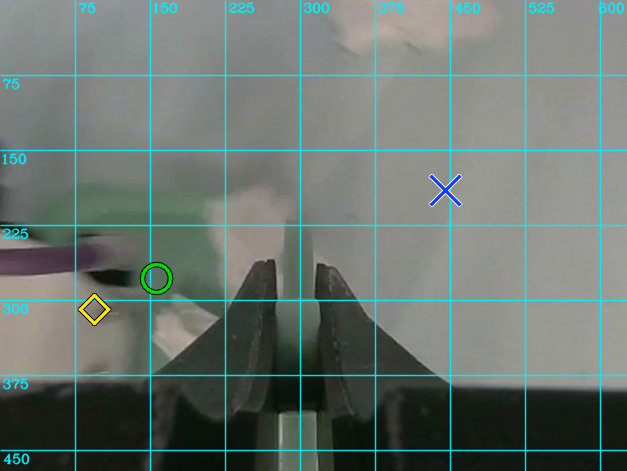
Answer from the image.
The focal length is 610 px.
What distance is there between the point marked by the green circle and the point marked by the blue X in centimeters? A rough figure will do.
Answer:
My estimate is 17 cm.
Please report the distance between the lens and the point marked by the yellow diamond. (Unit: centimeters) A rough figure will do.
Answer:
The point marked by the yellow diamond sits about 20 cm away.
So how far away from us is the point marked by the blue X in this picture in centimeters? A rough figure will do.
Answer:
34 cm or so.
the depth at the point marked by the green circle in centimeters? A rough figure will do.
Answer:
The depth is 34 cm.
